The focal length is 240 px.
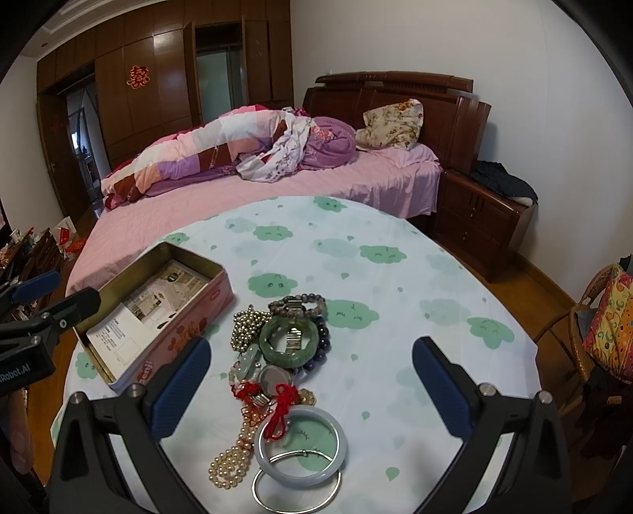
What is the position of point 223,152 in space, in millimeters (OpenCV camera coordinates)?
(-413, -568, 1019)

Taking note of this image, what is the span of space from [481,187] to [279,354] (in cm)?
134.1

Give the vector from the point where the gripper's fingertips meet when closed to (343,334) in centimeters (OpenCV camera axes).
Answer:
(3.7, 3.4, 12.7)

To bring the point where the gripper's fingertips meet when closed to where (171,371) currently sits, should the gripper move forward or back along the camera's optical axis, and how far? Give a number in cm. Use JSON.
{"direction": "back", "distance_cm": 5.3}

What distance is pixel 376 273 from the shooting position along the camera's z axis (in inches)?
12.71

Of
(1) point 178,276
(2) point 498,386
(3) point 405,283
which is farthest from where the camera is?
(1) point 178,276

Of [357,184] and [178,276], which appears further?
[357,184]

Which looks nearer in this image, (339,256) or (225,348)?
(225,348)

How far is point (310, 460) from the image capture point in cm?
15.7

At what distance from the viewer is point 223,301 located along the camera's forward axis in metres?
0.288

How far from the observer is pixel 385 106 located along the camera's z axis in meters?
1.349

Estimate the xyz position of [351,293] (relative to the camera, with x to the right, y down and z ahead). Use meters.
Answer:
(0.054, 0.029, 0.301)

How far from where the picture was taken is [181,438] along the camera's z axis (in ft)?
0.532

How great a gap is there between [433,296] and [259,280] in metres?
0.233

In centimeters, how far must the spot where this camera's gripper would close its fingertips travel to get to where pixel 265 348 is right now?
10.5

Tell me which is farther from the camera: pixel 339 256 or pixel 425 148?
pixel 425 148

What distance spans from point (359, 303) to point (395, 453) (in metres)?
0.178

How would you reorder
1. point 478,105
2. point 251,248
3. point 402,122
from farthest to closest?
point 402,122
point 478,105
point 251,248

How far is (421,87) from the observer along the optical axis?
1177mm

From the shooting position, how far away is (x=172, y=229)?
0.753 meters

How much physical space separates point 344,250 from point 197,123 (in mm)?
3022

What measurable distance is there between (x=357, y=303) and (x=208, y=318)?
18.1 centimetres

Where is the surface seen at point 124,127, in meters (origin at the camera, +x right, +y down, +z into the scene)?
(-2.320, -1.790, 1.959)

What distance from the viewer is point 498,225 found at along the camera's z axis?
940 mm

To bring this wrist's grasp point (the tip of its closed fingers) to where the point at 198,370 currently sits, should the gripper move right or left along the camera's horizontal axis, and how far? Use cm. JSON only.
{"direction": "left", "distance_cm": 4.9}

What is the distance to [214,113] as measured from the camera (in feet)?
9.925

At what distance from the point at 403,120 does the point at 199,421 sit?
1.666m
